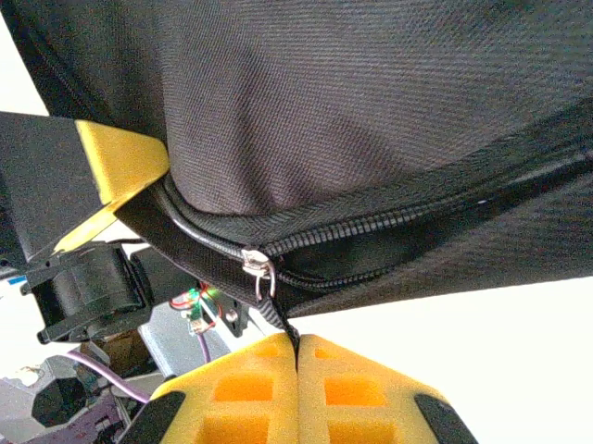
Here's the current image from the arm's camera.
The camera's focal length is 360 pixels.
> Using depth, how far is the spot at (246, 147) from the spot at (170, 288) in millimeters?
290
> How far into the scene is the spot at (503, 410), counting from the camera in millimeters?
164
> does the spot at (176, 352) sit further than 400 millimetres away from the lens
(Y/N)
Y.
> Which is nearer to us in this shot, the spot at (173, 339) or the spot at (246, 147)?
spot at (246, 147)
> Depth-wise, the spot at (170, 288) or the spot at (548, 345): which comes first?
spot at (548, 345)
